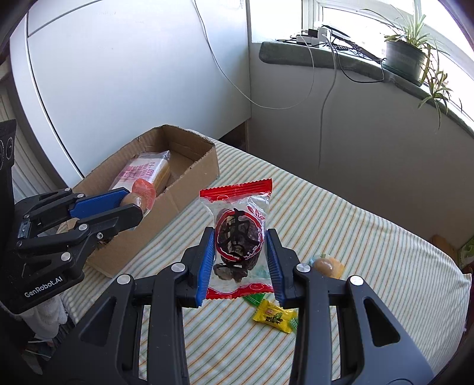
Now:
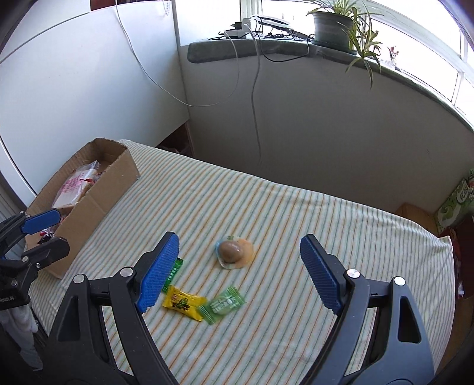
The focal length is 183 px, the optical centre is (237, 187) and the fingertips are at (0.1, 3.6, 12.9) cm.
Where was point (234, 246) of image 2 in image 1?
[327, 264]
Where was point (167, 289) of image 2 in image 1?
[259, 303]
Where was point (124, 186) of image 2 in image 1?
[203, 184]
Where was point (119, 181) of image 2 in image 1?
[201, 179]
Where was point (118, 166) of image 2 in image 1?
[204, 163]
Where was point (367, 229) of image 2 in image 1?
[419, 259]
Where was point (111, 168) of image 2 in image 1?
[197, 164]
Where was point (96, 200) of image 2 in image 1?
[174, 196]
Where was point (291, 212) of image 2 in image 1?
[369, 236]
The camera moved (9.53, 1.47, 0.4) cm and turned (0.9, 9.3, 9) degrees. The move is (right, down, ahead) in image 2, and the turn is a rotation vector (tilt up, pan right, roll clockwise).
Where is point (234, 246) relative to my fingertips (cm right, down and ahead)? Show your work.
In image 1: (327, 264)
Lens distortion: too large to triangulate
Depth ≈ 19.6 cm
Right of the camera ≈ -0.4 cm
Down from the camera ≈ 6.5 cm
Offset = (right, down, depth) - fingertips = (-0.4, 6.5, 19.6) - (0.1, 3.6, 12.9) = (-0.5, 2.9, 6.7) cm
Would the fingertips close on that exact spot? no
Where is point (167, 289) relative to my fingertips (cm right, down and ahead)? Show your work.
In image 1: (259, 303)
Lens distortion: too large to triangulate
Depth ≈ 17.1 cm
Right of the camera ≈ -7.9 cm
Down from the camera ≈ 11.5 cm
Offset = (right, down, depth) - fingertips = (-7.9, 11.5, 17.1) - (0.1, 3.6, 12.9) = (-8.0, 7.9, 4.2) cm
Would the fingertips close on that exact spot? no
